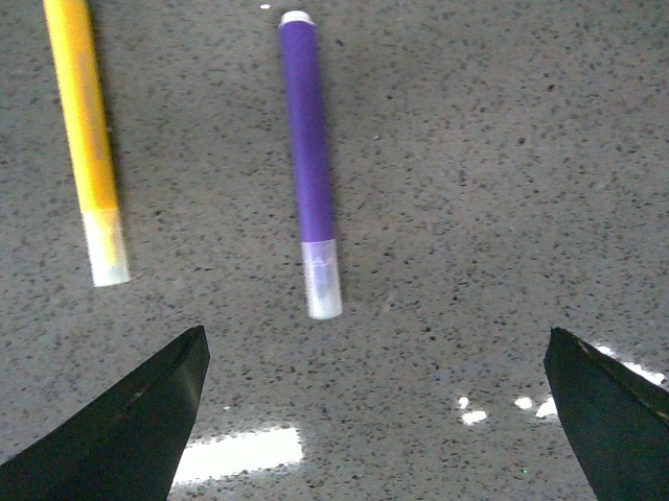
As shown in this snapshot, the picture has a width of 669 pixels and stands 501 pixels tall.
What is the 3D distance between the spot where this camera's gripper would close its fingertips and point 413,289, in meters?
0.095

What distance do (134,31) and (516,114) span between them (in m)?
0.176

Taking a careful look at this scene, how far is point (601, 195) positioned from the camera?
0.183 metres

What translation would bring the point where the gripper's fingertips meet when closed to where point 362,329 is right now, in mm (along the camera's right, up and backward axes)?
(4, -13, -94)

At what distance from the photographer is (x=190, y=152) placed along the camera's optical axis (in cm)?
19.2

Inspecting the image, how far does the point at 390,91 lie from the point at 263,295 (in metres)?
0.109

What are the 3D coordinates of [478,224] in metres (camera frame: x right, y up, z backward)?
(0.065, 0.014, -0.187)

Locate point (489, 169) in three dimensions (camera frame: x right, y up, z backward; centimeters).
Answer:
(6.9, 3.9, -18.5)

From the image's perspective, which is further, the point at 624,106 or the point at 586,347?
the point at 624,106

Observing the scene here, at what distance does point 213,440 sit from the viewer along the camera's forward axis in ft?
0.674

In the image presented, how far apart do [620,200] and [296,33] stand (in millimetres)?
158

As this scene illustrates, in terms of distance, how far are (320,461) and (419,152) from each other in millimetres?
154

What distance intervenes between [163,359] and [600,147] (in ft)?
0.631

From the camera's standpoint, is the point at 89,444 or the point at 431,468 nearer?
the point at 89,444

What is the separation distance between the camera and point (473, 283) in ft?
0.624

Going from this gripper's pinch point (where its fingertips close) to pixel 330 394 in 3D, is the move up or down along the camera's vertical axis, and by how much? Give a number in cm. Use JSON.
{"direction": "down", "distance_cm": 4.4}

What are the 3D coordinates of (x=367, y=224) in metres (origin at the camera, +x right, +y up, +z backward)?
(0.015, 0.014, -0.191)

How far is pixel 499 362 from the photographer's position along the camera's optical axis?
193mm

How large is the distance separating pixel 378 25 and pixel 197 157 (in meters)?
0.100

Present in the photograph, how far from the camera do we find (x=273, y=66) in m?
0.186

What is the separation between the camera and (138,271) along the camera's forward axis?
0.199 m

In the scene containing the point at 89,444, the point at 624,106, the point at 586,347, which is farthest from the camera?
the point at 624,106

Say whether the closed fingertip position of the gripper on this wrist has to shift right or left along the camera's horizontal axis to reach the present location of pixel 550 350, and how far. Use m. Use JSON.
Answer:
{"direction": "right", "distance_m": 0.043}

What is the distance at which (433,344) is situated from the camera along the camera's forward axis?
194 mm

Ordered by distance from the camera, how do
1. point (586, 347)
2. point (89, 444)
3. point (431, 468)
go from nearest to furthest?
1. point (89, 444)
2. point (586, 347)
3. point (431, 468)

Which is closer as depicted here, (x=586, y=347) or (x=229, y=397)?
(x=586, y=347)

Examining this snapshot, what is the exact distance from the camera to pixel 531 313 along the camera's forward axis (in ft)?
0.624
